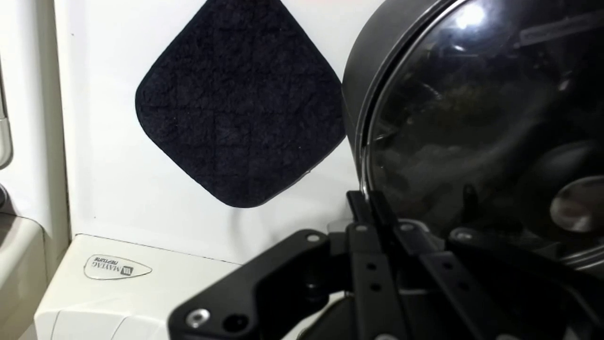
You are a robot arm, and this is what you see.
Is the dark blue pot holder at (245, 103) at a shallower depth than the spot at (339, 326)?
(A) Yes
(B) No
Answer: (B) No
Estimate the distance between the camera and the spot at (433, 326).
(A) 168mm
(B) 119mm
(C) 84mm
Answer: (C) 84mm
Estimate how far from the lens the spot at (59, 159) is.
(A) 615mm
(B) 340mm
(C) 1111mm
(D) 2008mm
Answer: (B) 340mm
At what distance from the camera does the spot at (187, 197) appear?
(A) 244mm
(B) 355mm
(C) 516mm
(D) 750mm
Answer: (B) 355mm
whether the spot at (174, 324) is farther from the viewer than the spot at (272, 25)
(A) Yes
(B) No
Answer: (B) No
how far is it the dark blue pot holder at (245, 103) to the spot at (59, 159)
(A) 201mm
(B) 355mm
Answer: (A) 201mm
Measure the spot at (433, 326) to the spot at (339, 326), straight line.
(A) 23mm
(B) 33mm
Answer: (A) 23mm
The spot at (263, 46) is how far from the spot at (174, 324)?
(A) 236mm
(B) 587mm
(C) 372mm
(D) 926mm
Answer: (A) 236mm
